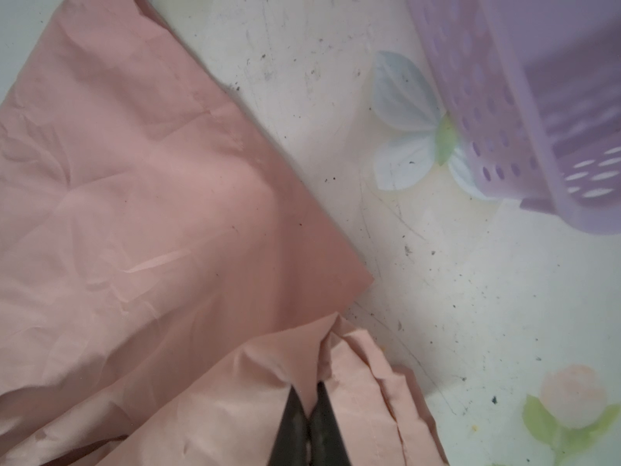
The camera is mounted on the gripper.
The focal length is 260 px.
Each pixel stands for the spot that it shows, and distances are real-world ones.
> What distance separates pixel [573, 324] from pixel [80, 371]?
429 millimetres
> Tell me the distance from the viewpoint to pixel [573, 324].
177 millimetres
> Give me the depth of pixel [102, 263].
237 millimetres
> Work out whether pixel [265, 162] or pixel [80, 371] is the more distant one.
pixel [80, 371]
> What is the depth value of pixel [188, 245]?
220 millimetres
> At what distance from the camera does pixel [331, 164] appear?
192 millimetres
